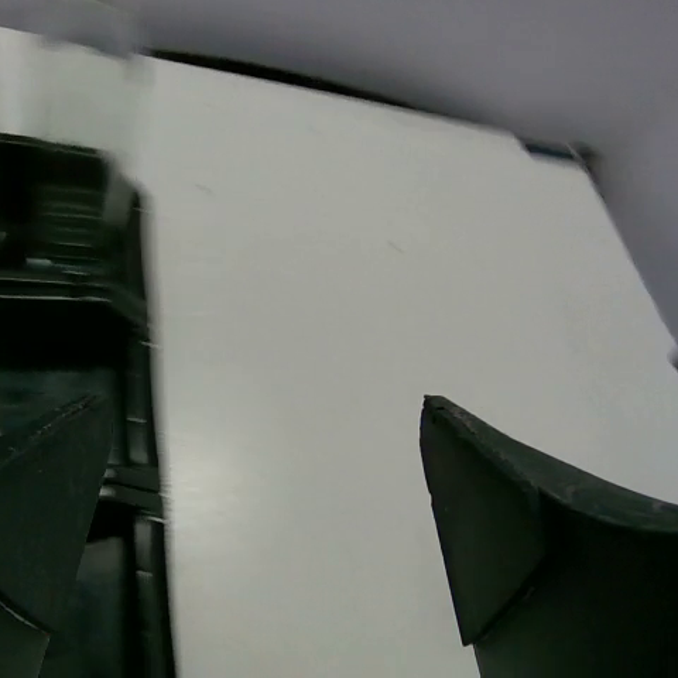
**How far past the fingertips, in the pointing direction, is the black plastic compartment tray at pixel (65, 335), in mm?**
Approx. 152 mm.

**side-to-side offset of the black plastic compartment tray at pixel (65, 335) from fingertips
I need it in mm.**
Something like 138 mm to the left.

